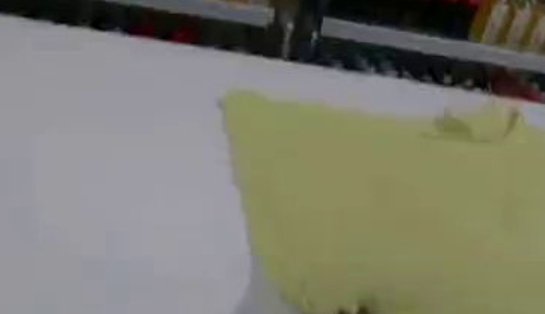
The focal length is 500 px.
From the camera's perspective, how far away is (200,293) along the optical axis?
0.30 m

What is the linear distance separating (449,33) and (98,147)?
1.10m

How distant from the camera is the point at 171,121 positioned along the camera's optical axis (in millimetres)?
484

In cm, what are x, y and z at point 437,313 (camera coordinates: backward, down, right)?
(-30.0, 9.9, 10.4)

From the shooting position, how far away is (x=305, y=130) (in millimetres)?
519

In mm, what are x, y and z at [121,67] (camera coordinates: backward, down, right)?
(-567, -95, -160)

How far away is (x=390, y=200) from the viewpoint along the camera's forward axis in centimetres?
43.4

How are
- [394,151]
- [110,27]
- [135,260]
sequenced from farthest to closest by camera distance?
[110,27] > [394,151] > [135,260]

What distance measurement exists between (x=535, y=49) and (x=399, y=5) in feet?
1.42

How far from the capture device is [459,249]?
1.270 feet

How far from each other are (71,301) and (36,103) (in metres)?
0.24

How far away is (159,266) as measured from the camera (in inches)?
12.57

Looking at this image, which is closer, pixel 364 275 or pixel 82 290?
pixel 82 290

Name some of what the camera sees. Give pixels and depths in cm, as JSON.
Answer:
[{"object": "T-shirt", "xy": [504, 236], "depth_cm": 41.6}]

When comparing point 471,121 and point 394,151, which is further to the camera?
point 471,121

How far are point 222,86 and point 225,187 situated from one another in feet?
0.65

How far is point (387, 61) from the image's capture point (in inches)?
56.66

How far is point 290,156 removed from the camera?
1.536ft
